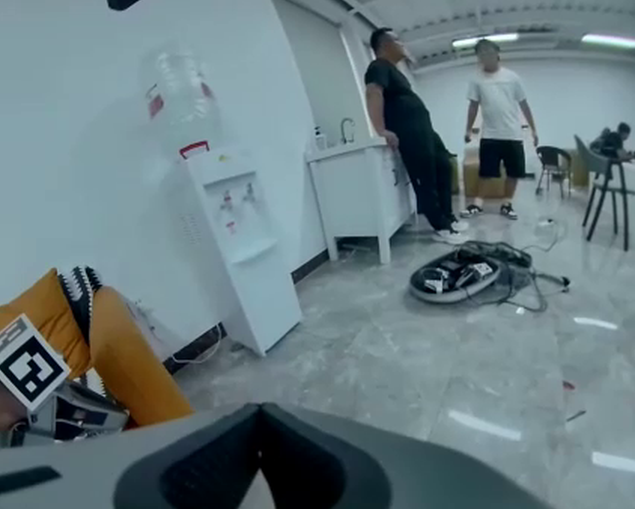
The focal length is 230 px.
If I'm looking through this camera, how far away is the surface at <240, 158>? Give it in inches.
Estimated at 30.8in.

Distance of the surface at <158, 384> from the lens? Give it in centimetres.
26.0cm from the camera.

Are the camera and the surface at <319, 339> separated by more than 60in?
no

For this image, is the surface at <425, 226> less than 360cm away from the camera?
yes

